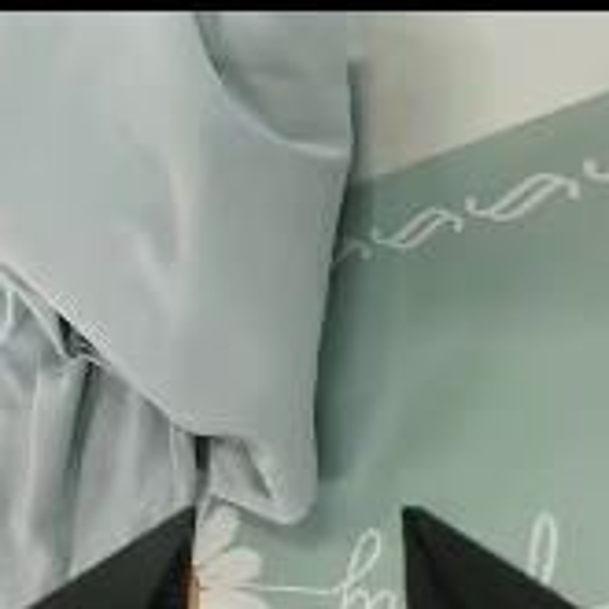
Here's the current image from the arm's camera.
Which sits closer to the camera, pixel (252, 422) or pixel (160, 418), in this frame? pixel (252, 422)
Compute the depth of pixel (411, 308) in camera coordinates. ~26.6cm
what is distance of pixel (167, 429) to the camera ~34.8cm
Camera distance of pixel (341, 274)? ~28.3cm
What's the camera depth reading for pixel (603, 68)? ~21.8cm
